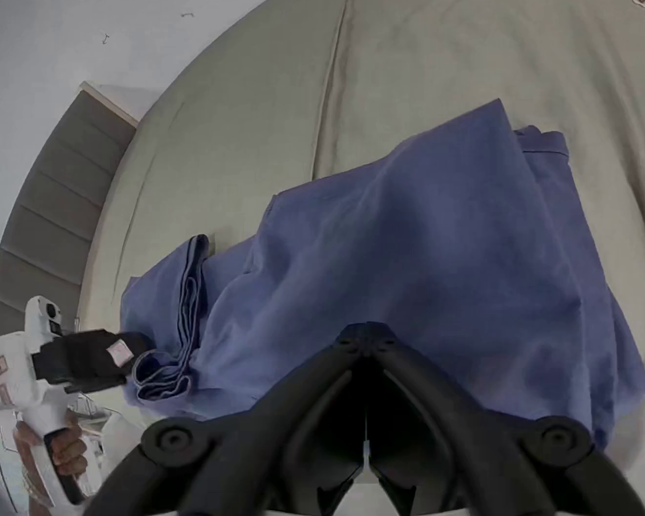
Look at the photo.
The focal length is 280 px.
pixel (243, 97)/the shirt at (426, 242) farther from lens:
pixel (243, 97)
est. distance pixel (216, 226) to pixel (237, 305):
107 millimeters
extra camera distance pixel (216, 226) compared to pixel (547, 56):
157 millimeters
camera range to pixel (605, 192):
94 millimeters
pixel (411, 41) z-depth:
208 millimeters
farther of pixel (302, 246) and pixel (237, 305):
pixel (237, 305)
3D dist the shirt at (426, 242) to pixel (302, 246):
84 millimeters
